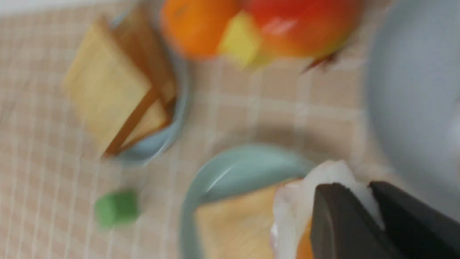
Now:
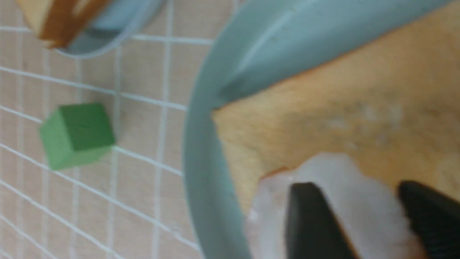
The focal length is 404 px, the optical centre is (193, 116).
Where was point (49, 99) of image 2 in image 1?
[97, 186]
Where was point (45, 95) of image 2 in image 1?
[96, 179]
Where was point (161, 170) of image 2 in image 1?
[165, 235]
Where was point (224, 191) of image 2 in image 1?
[197, 253]
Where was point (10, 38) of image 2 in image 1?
[75, 137]
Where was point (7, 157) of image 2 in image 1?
[62, 216]
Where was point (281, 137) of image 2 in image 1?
[223, 228]
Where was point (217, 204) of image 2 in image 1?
out of view
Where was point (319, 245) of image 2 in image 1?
on the gripper
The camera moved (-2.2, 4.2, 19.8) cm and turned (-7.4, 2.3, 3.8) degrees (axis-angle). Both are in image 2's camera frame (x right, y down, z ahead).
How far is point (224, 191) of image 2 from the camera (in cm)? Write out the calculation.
In image 1: (197, 253)
Lens distortion: small
Corrected for the turn = (197, 253) rotated by (7.4, -2.3, -3.8) degrees = (188, 197)
Shift in x = 188 − 224 = -36 px
Pixels from centre = 188 − 193 = -5 px
Depth = (focal length × move right − pixels from centre × move ahead) ÷ shift = (404 × (-2.2) − (-5) × 19.8) ÷ (-36) = (-888.8 − (-99)) ÷ (-36) = -789.8 ÷ (-36) = 21.9 cm
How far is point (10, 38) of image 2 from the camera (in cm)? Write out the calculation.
In image 1: (75, 137)
Lens distortion: small
Corrected for the turn = (75, 137) rotated by (7.4, -2.3, -3.8) degrees = (57, 93)
Shift in y = 93 − 38 = 55 px
Pixels from centre = 93 − 116 = -23 px
Depth = (focal length × move down − pixels from centre × move ahead) ÷ shift = (404 × 4.2 − (-23) × 19.8) ÷ 55 = (1696.8 − (-455.4)) ÷ 55 = 2152.2 ÷ 55 = 39.1 cm
